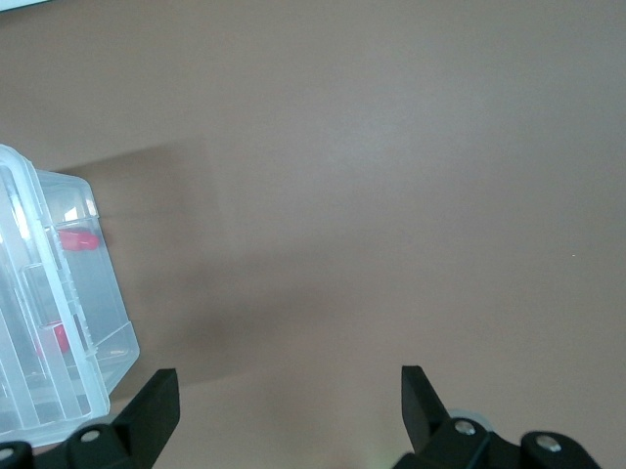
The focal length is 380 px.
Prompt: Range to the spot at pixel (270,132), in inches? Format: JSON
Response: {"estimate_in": 24.3}

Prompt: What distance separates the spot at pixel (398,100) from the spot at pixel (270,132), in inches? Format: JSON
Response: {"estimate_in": 8.4}

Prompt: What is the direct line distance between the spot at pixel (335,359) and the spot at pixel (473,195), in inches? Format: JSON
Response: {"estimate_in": 14.3}

